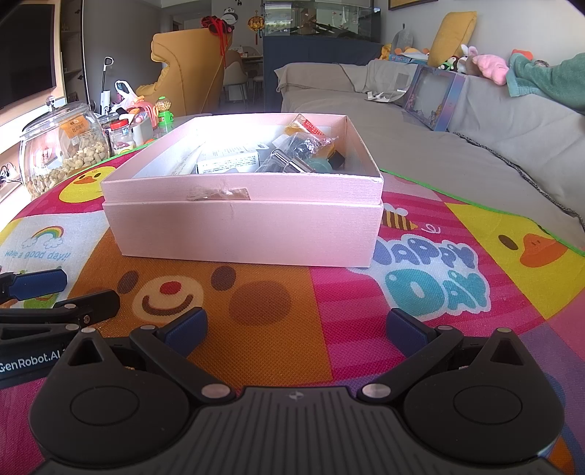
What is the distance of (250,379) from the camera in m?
0.124

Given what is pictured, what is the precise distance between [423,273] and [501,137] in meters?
0.853

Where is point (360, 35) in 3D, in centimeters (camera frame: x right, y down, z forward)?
(57.4, -187.9, 184.5)

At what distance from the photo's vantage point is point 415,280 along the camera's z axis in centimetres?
18.1

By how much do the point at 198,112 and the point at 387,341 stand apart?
222.4 cm

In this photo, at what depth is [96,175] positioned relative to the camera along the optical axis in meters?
0.341

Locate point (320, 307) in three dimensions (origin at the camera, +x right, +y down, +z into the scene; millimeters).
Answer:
(14, 37, 162)

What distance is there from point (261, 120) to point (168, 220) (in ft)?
0.646

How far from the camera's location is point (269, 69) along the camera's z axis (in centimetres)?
181.7

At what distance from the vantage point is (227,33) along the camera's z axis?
4.913 feet

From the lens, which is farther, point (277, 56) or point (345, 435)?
point (277, 56)

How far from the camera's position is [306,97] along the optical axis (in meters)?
1.370

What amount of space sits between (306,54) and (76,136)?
188.1 cm

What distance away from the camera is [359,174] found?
20.7 centimetres

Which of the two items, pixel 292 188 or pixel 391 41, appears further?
pixel 391 41

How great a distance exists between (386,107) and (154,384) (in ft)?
4.443

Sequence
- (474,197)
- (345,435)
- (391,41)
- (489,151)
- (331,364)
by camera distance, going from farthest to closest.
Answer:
(391,41) → (489,151) → (474,197) → (331,364) → (345,435)

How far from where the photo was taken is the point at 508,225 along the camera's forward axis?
27.6 cm

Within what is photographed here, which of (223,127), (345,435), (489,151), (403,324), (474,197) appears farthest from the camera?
(489,151)

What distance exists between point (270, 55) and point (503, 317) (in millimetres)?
2238

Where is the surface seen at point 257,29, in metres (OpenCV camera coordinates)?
(-0.753, -4.202, 4.005)

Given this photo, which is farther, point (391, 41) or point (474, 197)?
point (391, 41)

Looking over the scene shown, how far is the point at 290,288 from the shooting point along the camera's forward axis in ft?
0.570
